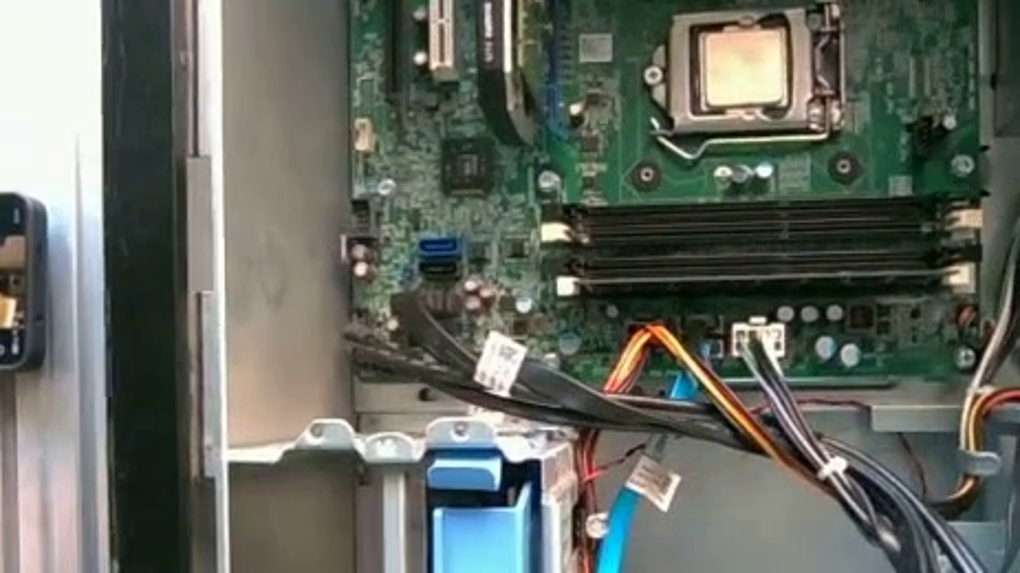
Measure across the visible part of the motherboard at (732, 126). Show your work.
True size: about 24.2 cm
Endpoints: (353, 126), (979, 126)
Size in pixels = 979 - 353 = 626 px
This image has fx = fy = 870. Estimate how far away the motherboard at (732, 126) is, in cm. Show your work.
Depth = focal length * true size / size in pixels = 870 * 24.2 / 626 = 33.6 cm
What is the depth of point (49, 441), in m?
0.393
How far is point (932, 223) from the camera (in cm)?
31.9
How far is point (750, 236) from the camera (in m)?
0.328
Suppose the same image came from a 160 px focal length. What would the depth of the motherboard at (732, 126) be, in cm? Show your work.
Depth = focal length * true size / size in pixels = 160 * 24.2 / 626 = 6.2 cm
